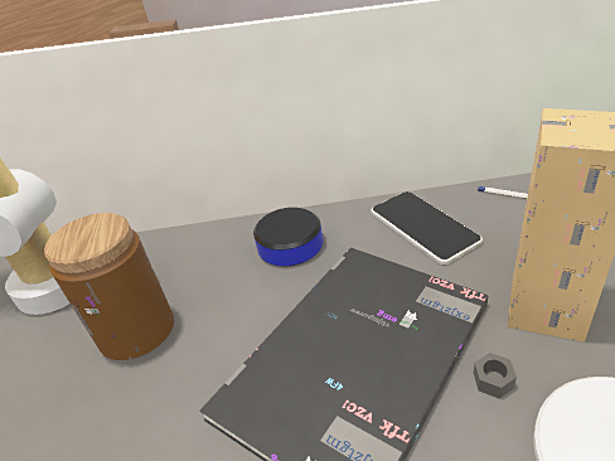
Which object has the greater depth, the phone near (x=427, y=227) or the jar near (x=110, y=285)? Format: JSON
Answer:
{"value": "phone"}
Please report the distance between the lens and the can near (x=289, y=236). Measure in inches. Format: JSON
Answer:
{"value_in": 22.7}
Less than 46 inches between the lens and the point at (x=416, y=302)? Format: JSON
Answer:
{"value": true}
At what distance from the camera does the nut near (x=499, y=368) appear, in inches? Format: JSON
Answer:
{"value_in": 16.6}
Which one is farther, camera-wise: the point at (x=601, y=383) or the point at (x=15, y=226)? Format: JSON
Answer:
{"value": "point at (x=15, y=226)"}
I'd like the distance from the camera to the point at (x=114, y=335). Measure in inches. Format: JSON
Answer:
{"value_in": 18.7}
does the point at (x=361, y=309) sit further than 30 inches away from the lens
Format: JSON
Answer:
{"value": false}
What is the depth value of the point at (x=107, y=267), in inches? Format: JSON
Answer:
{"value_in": 17.1}
